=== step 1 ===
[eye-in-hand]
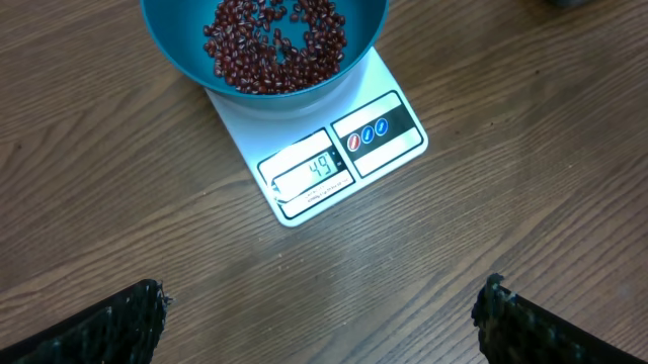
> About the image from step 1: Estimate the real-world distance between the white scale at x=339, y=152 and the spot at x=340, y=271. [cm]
10.5
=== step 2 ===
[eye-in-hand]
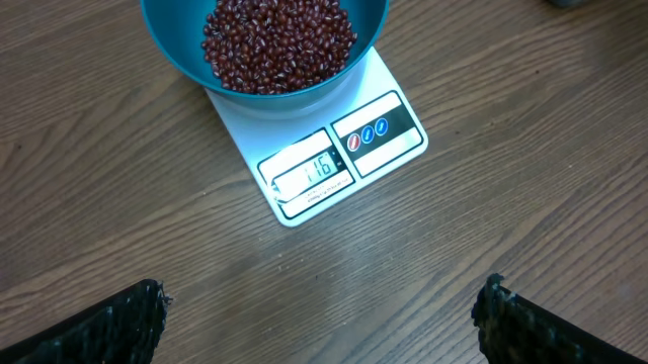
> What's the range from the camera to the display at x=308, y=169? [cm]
28.6
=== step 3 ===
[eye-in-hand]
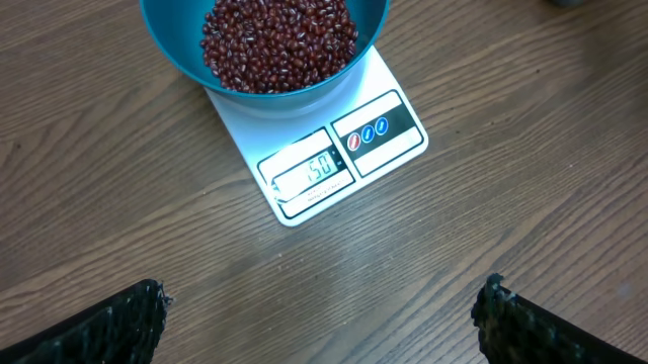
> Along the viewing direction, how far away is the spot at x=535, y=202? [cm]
30.6
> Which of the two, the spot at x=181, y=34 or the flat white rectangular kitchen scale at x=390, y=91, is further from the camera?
flat white rectangular kitchen scale at x=390, y=91
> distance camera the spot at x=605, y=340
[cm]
28.8
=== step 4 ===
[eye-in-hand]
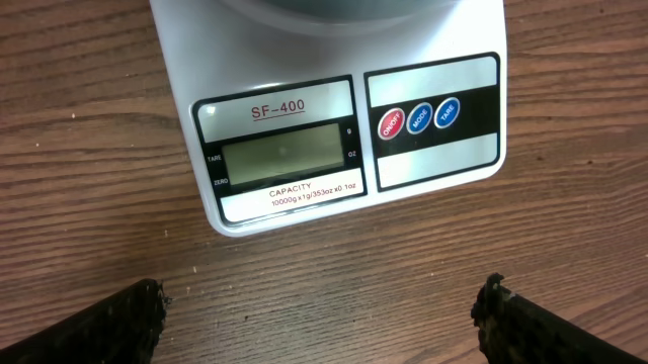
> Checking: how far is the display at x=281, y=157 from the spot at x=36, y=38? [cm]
11.4
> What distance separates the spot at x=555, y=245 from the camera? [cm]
20.4
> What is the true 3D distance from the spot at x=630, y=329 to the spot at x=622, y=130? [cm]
13.9
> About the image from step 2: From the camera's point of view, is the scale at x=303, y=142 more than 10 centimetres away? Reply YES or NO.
YES.
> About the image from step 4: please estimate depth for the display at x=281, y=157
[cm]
14.6
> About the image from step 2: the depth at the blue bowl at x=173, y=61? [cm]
20.7
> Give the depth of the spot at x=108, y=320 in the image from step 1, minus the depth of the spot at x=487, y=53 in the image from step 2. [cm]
-25.8
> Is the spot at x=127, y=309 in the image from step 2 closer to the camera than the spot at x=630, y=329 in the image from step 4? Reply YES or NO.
YES.
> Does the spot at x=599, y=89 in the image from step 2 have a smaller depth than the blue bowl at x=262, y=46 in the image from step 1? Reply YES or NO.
NO.
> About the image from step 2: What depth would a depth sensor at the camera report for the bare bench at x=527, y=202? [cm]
30.6
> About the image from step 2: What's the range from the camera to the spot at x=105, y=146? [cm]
30.1
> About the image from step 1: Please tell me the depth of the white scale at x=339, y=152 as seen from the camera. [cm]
28.9
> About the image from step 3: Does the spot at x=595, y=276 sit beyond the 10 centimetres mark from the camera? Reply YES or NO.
YES.
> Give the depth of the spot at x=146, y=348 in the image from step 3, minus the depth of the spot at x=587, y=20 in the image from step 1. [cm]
-25.4
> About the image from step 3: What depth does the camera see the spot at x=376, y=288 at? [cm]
28.8
